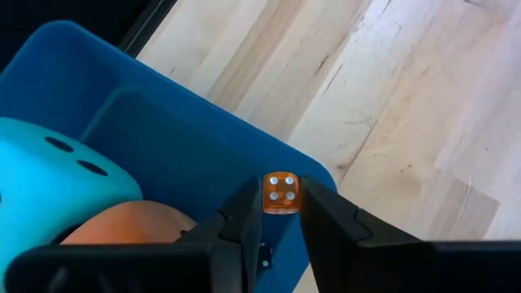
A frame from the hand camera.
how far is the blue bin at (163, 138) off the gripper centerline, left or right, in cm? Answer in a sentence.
The lateral offset of the blue bin at (163, 138) from the gripper fingertips is 8.2 centimeters to the left.
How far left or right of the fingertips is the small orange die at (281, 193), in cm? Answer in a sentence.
To line the gripper up with the small orange die at (281, 193), it needs to move 0.2 centimeters to the left.
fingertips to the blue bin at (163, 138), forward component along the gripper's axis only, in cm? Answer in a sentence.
Along where the gripper points, the separation between its tips and the blue bin at (163, 138) is 9.0 centimeters.
